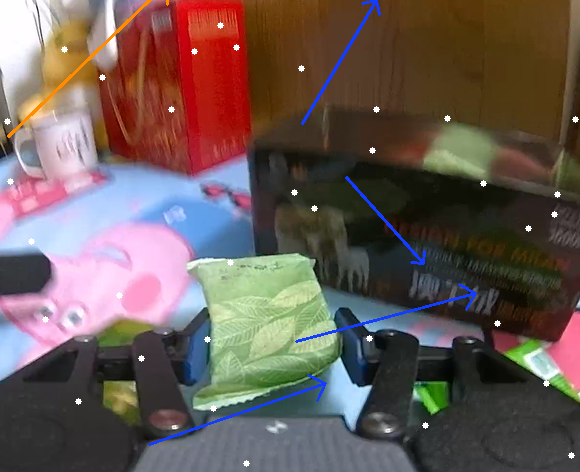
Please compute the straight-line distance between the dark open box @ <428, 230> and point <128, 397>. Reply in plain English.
~153 millimeters

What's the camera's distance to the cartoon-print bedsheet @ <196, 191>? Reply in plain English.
It's 340 millimeters away.

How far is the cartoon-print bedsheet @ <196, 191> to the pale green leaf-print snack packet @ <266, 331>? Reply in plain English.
approx 245 millimeters

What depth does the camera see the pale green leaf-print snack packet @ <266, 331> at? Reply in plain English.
123 millimeters or so.

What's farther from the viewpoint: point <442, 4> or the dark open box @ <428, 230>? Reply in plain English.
That's point <442, 4>.

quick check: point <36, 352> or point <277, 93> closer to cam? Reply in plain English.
The closer one is point <36, 352>.

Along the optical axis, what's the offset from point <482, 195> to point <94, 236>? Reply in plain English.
Point <94, 236> is 129 millimeters farther back.

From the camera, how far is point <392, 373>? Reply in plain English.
Roughly 75 millimeters from the viewpoint.

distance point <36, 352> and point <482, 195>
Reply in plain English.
roughly 248 millimeters

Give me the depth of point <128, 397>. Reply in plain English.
About 126 millimeters from the camera.

